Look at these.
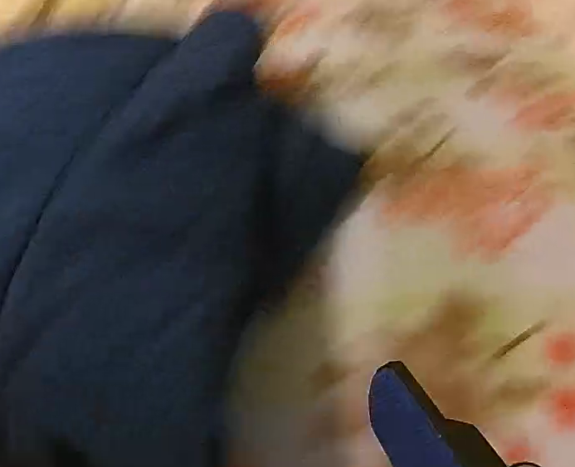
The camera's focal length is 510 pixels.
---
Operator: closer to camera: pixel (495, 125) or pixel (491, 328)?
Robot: pixel (491, 328)
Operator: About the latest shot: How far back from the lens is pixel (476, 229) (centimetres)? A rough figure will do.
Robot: 25
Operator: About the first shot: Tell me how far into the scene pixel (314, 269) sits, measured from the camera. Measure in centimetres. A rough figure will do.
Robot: 24
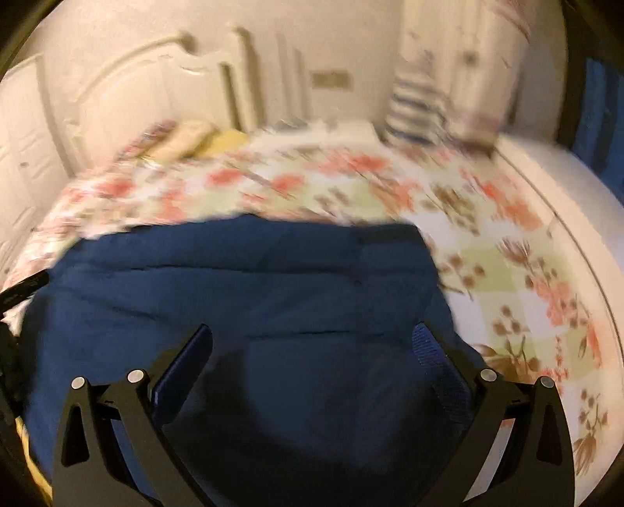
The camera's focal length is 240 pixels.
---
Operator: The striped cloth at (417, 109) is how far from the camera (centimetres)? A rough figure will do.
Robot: 64
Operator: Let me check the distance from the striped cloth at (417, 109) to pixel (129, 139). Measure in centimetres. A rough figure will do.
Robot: 159
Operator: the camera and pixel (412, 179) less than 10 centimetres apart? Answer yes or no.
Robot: No
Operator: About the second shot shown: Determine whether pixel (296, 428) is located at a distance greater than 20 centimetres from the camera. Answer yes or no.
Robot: No
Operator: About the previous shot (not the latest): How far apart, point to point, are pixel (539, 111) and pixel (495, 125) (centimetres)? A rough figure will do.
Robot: 4
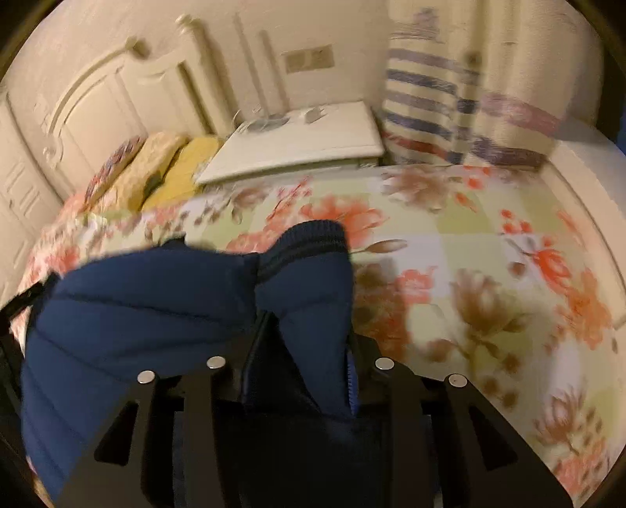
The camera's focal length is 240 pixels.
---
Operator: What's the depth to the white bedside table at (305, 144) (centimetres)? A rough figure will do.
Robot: 62
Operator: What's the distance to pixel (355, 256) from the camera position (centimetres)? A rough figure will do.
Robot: 19
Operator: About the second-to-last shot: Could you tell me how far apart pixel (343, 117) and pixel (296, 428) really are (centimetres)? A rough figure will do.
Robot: 118
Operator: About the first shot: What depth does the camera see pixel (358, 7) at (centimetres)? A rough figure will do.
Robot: 49
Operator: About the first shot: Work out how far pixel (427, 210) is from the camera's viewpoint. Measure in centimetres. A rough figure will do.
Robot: 27
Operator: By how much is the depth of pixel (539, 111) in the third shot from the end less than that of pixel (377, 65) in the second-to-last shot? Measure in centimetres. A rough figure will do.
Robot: 46
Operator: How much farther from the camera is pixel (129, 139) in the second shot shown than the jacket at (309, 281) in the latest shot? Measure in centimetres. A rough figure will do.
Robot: 93
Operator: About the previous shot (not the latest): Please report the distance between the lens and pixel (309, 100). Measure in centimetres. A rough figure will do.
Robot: 95
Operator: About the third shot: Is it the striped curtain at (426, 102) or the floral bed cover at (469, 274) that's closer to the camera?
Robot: floral bed cover
